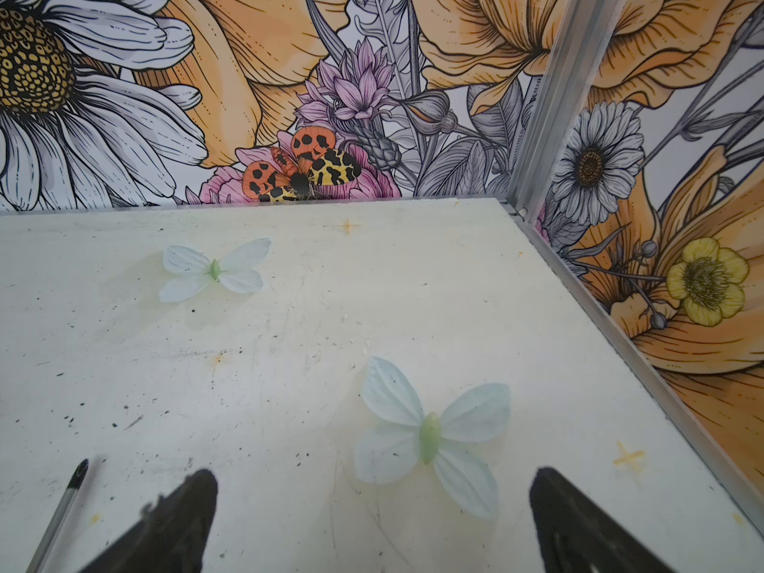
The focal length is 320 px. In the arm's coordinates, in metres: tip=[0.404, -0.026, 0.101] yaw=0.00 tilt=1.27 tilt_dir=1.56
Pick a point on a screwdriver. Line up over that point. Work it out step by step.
Screwdriver: pixel (66, 500)
Going straight down, the gripper lands at: (368, 554)
Error right in the picture ≈ -0.165 m
Error up in the picture ≈ 0.023 m
Picture right, in the arm's axes = (cos(yaw), sin(yaw)) = (cos(0.00), sin(0.00)) = (1.000, 0.000)
Picture up, in the arm's axes = (-sin(yaw), cos(yaw)) = (0.000, 1.000)
Move = error right × picture right + error up × picture up = -0.165 × (1.000, 0.000) + 0.023 × (0.000, 1.000) = (-0.165, 0.023) m
New position = tip + move = (0.404, -0.026) + (-0.165, 0.023) = (0.239, -0.003) m
Distance to move = √((-0.165)² + 0.023²) = 0.167 m
Lined up to begin with (within 0.02 m)? 0.167 ≥ 0.02, so no
